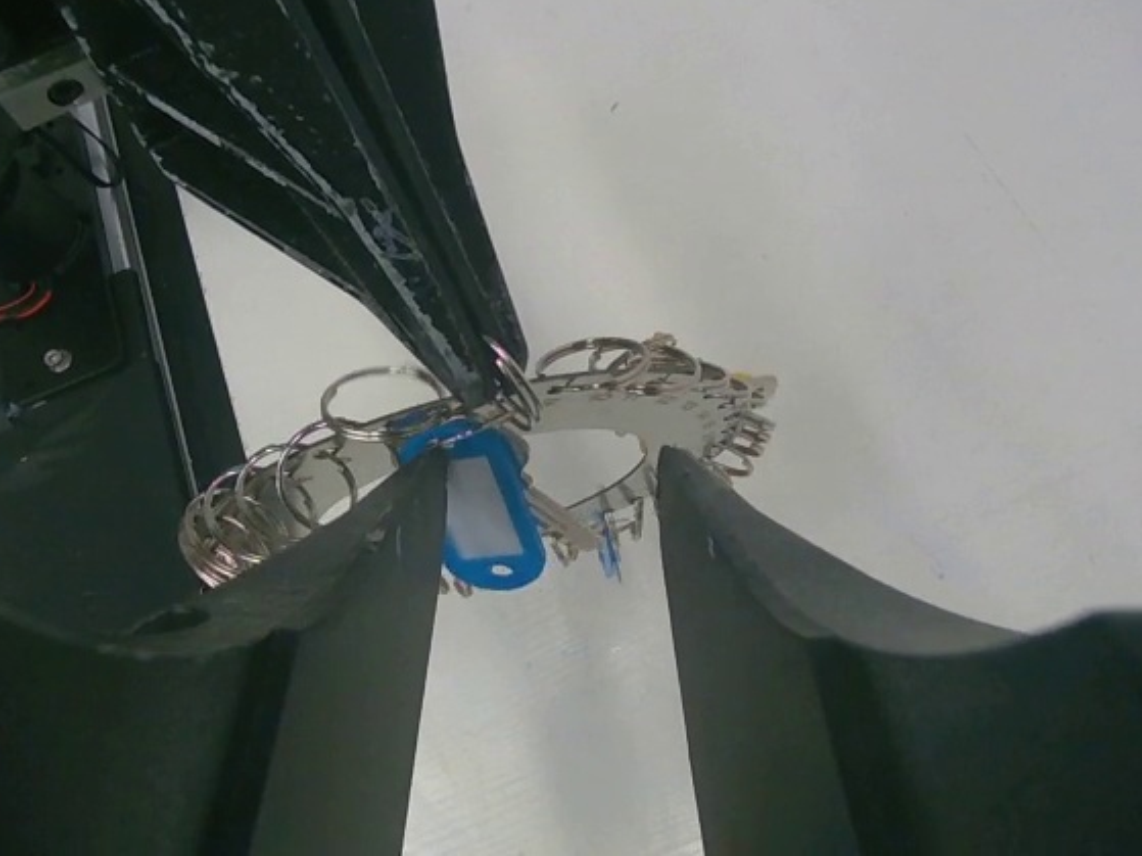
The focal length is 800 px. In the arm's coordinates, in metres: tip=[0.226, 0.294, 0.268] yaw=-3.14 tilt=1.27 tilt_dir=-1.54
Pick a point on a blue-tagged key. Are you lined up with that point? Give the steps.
Blue-tagged key: at (495, 550)
Going straight down, the gripper lands at: (603, 612)
Error right in the picture ≈ -0.013 m
Error up in the picture ≈ -0.011 m, after correcting for the viewing angle (in raw pixels, the point is above the landing spot)
Picture right, in the arm's axes = (cos(yaw), sin(yaw)) = (cos(-3.14), sin(-3.14)) = (-1.000, -0.002)
Picture up, in the arm's axes = (-sin(yaw), cos(yaw)) = (0.002, -1.000)
Move = error right × picture right + error up × picture up = -0.013 × (-1.000, -0.002) + (-0.011) × (0.002, -1.000) = (0.013, 0.011) m
New position = tip + move = (0.226, 0.294) + (0.013, 0.011) = (0.239, 0.305) m
Length of the move = √(0.013² + 0.011²) = 0.017 m
Lined up (within 0.02 m)? 0.017 < 0.02, so yes
